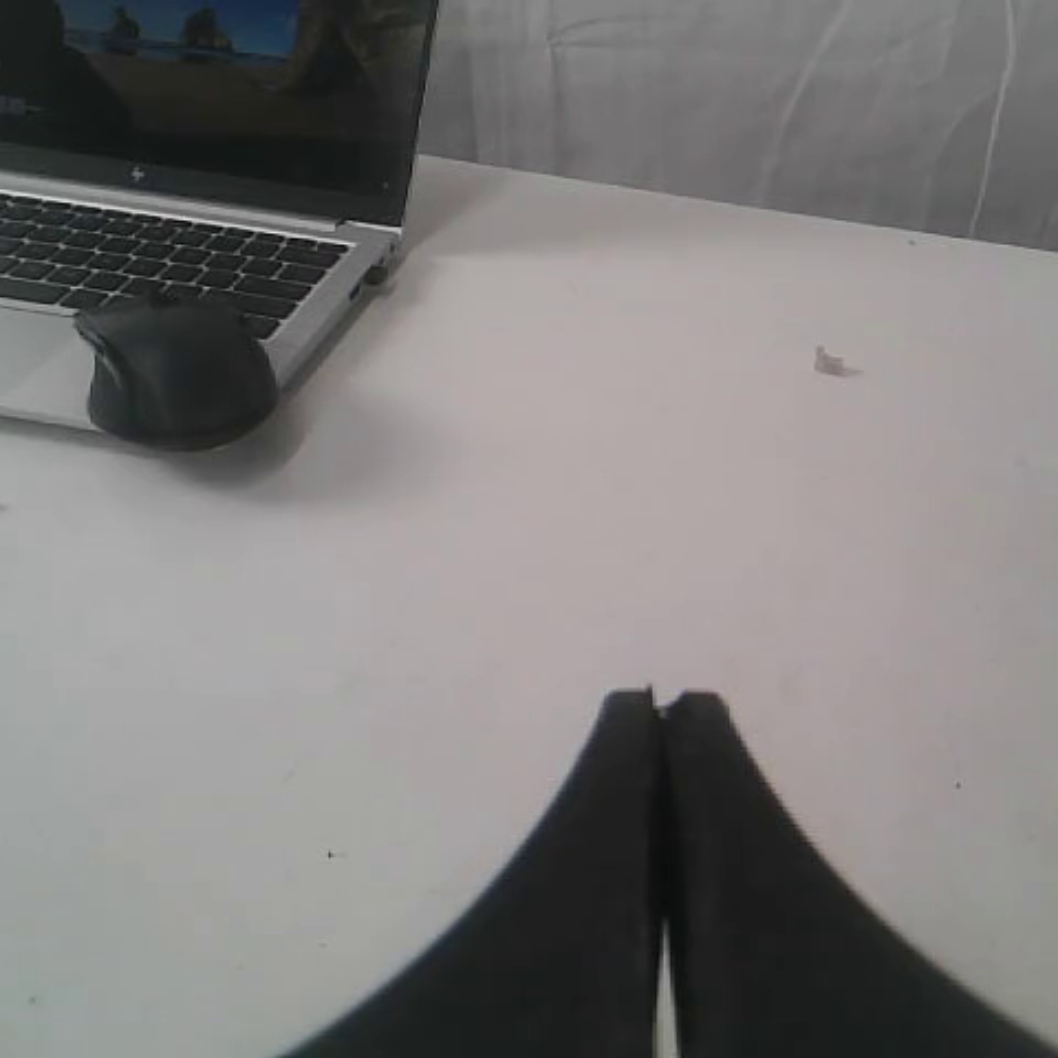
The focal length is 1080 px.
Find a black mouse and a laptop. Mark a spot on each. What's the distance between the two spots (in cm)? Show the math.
Black mouse: at (181, 373), depth: about 42.1 cm
Laptop: at (166, 177), depth: about 61.5 cm
Gap across the image: about 15.8 cm
Depth gap = 61.5 - 42.1 = 19.4 cm
Distance = sqrt(gap across the image^2 + depth gap^2) = sqrt(15.8^2 + 19.4^2) = 25.0 cm
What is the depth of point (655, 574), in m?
0.42
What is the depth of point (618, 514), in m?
0.45
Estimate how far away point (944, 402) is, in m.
0.54
